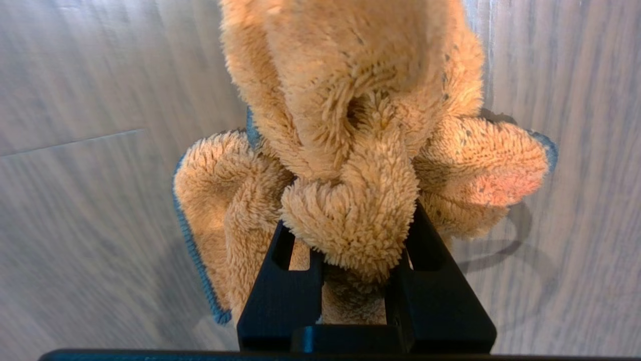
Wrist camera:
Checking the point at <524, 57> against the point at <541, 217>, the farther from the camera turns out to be the point at <541, 217>.
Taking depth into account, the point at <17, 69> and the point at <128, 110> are 42 mm apart.
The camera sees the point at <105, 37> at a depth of 116 mm.
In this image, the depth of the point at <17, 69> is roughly 122 mm.
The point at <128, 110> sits 128 mm from the camera.
